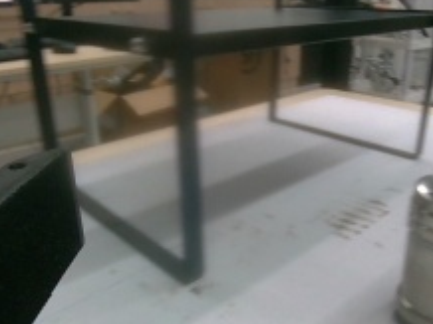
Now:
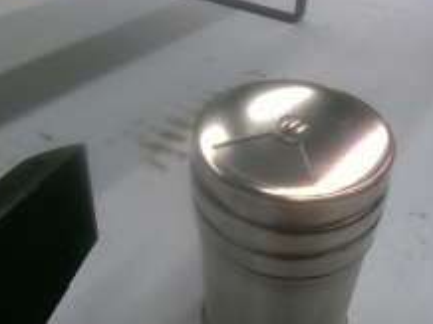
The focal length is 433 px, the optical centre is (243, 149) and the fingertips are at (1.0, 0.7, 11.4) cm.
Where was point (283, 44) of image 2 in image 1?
[410, 172]
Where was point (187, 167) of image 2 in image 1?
[362, 238]
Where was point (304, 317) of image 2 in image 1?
out of view
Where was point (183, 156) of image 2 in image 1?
[358, 232]
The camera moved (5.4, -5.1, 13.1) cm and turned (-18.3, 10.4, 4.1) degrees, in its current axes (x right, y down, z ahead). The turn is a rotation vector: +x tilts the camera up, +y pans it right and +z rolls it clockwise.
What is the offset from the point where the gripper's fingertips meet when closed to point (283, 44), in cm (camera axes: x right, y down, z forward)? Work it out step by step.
Same point in image 1: (410, 172)
Lens distortion: small
With the camera's turn undone = (410, 172) rotated by (18.3, -10.4, -4.1) degrees = (325, 24)
Disparity in x = 325 - 283 = 42 px
Pixels from centre = 325 - 243 = 82 px
Depth = (focal length · move right - pixels from centre · move ahead) / disparity = (433 · 5.4 - 82 · 13.1) / 42 = (2338.2 - 1074.2) / 42 = 1264 / 42 = 30.1 cm
Right of the camera = (x - centre x) · depth / focal length = (283 - 243) · 30.1 / 433 = 2.8 cm
Down from the camera = (y - centre y) · depth / focal length = (44 - 149) · 30.1 / 433 = -7.3 cm
Offset = (right, down, depth) - fingertips = (2.8, -7.3, 30.1) - (1.0, 0.7, 11.4) = (1.8, -8.0, 18.7) cm
Would closing now pinch that exact spot? no
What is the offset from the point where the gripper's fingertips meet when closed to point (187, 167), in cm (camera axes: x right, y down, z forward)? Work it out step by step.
Same point in image 1: (362, 238)
Lens distortion: small
With the camera's turn undone = (362, 238) rotated by (18.3, -10.4, -4.1) degrees = (280, 92)
Disparity in x = 280 - 187 = 93 px
Pixels from centre = 280 - 243 = 37 px
Depth = (focal length · move right - pixels from centre · move ahead) / disparity = (433 · 5.4 - 37 · 13.1) / 93 = (2338.2 - 484.7) / 93 = 1853.5 / 93 = 19.9 cm
Right of the camera = (x - centre x) · depth / focal length = (187 - 243) · 19.9 / 433 = -2.6 cm
Down from the camera = (y - centre y) · depth / focal length = (167 - 149) · 19.9 / 433 = 0.8 cm
Offset = (right, down, depth) - fingertips = (-2.6, 0.8, 19.9) - (1.0, 0.7, 11.4) = (-3.6, 0.1, 8.5) cm
Would closing now pinch that exact spot? no
